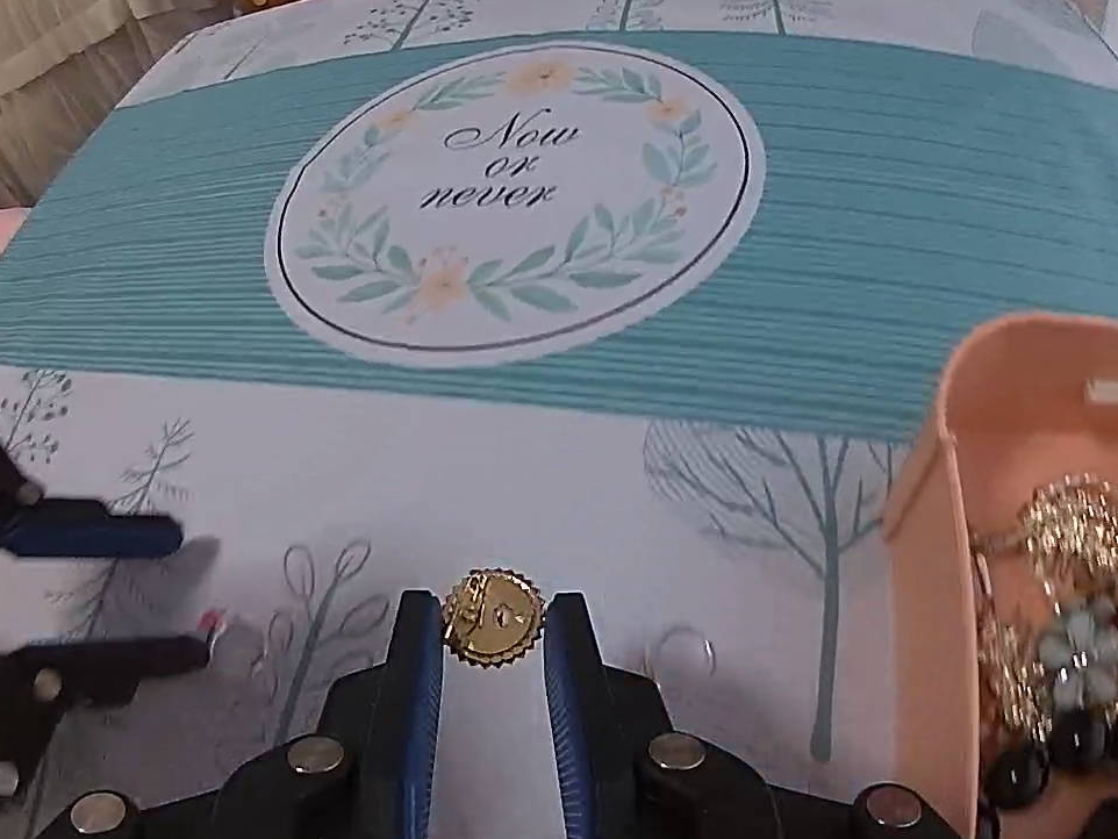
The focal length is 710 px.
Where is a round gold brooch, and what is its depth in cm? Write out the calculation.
Location: (492, 612)
Endpoints: (492, 568), (492, 666)
Apparent size = 666 - 568 = 98 px
True size ≈ 1.8 cm
Distance from the camera = focal length * true size / apparent size = 710 * 1.8 / 98 = 13.0 cm
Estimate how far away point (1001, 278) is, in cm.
18.7
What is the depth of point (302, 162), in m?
0.312
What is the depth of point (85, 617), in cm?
20.7
